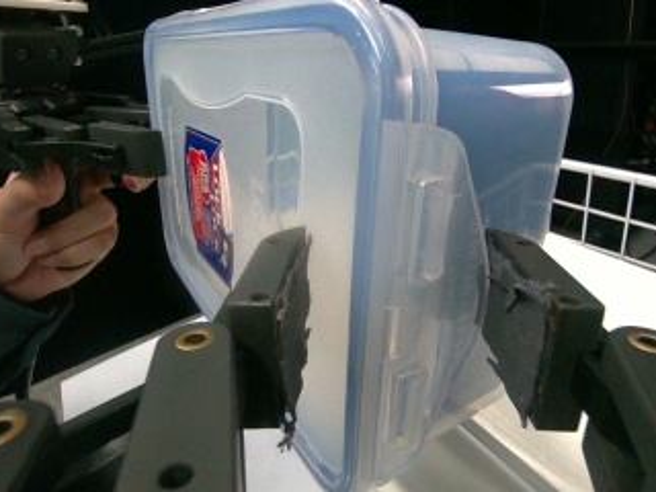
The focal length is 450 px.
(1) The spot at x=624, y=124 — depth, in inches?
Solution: Roughly 52.3 in from the viewpoint.
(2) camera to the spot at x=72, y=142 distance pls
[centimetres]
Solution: It's about 22.4 cm away.
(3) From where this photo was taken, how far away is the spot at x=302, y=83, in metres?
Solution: It's roughly 0.096 m from the lens.
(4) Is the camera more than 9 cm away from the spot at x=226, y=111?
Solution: Yes
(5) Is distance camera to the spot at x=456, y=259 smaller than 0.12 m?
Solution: Yes
